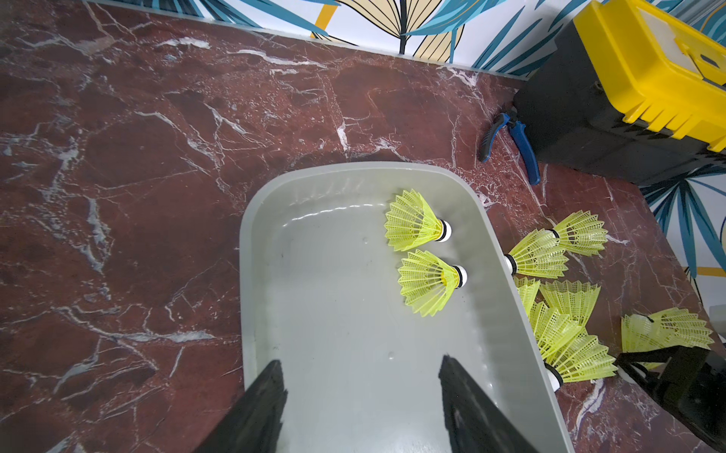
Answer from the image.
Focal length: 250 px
With the gripper as reference, the neon yellow shuttlecock @ [535, 258] sits to the right.
The remaining forward travel before the fingers are even with the neon yellow shuttlecock @ [535, 258] is 8 inches.
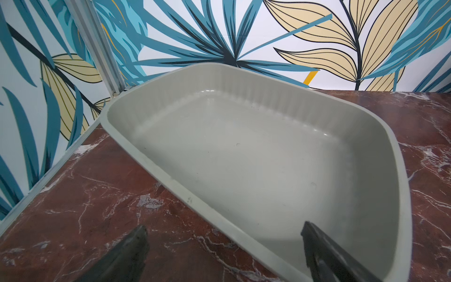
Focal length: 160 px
With the gripper as reference, the tray @ [271, 155] sits to the right.
The remaining forward travel before the fingers are even with the tray @ [271, 155] is 6 inches.
